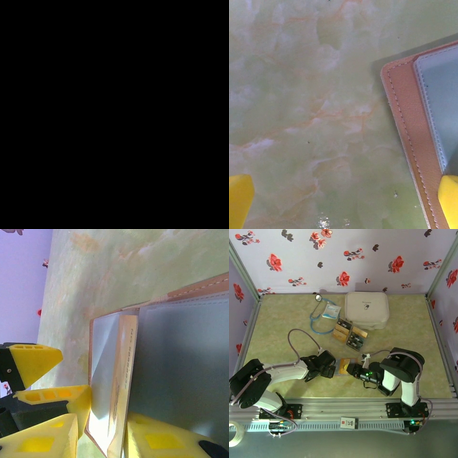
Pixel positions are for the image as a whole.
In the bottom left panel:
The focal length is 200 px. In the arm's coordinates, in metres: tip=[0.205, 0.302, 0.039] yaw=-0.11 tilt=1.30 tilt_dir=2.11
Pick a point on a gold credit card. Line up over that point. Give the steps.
Gold credit card: at (123, 389)
Going straight down, the gripper lands at: (113, 422)
Gap right in the image ≈ 0.016 m
Gap up in the image ≈ 0.013 m
Image right, in the arm's axes = (cos(yaw), sin(yaw)) = (cos(-0.11), sin(-0.11)) = (0.994, -0.110)
Image up, in the arm's axes = (-sin(yaw), cos(yaw)) = (0.110, 0.994)
Move = gap right × image right + gap up × image up = 0.016 × (0.994, -0.110) + 0.013 × (0.110, 0.994) = (0.017, 0.011) m
Target = tip + move = (0.205, 0.302) + (0.017, 0.011) = (0.222, 0.313) m
Distance to move = √(0.017² + 0.011²) = 0.02025 m
Lined up to begin with (within 0.02 m)? 0.02025 ≥ 0.02, so no
